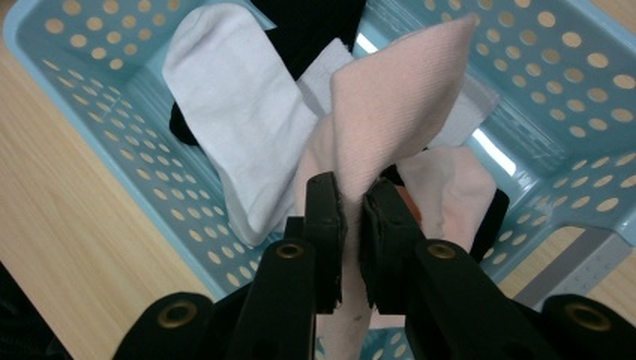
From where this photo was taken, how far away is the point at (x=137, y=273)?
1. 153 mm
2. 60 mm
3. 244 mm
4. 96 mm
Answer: 3. 244 mm
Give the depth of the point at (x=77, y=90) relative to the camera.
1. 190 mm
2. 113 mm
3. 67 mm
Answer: 1. 190 mm
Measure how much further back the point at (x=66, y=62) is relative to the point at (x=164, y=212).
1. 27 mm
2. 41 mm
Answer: 2. 41 mm
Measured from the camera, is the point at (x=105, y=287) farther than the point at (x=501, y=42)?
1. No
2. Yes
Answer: 2. Yes
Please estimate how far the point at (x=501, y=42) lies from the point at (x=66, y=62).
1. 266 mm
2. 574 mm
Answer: 1. 266 mm
